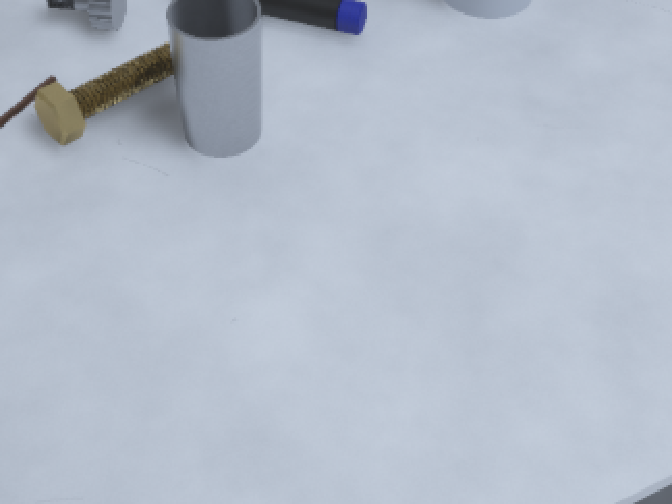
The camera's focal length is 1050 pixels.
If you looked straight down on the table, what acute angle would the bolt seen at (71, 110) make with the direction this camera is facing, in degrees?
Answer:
46 degrees.
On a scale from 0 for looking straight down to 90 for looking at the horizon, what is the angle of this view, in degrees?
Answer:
41 degrees.
